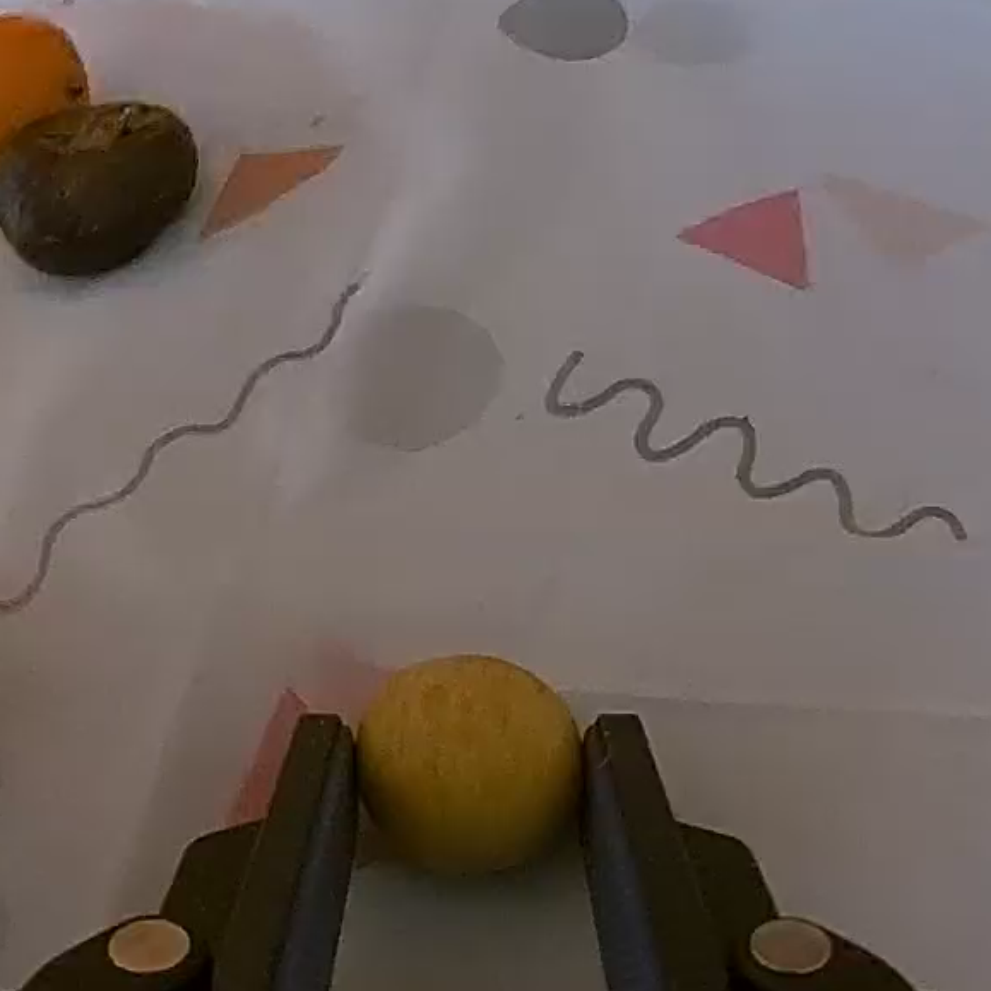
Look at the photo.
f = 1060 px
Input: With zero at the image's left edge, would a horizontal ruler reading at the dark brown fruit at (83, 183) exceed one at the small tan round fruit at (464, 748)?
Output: No
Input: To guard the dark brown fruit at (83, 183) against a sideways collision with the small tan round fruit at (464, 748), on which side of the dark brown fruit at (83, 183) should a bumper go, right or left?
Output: Right
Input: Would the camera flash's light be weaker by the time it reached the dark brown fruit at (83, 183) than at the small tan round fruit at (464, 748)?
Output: Yes
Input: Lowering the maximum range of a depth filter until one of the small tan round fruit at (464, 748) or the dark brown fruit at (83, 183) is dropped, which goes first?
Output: The dark brown fruit
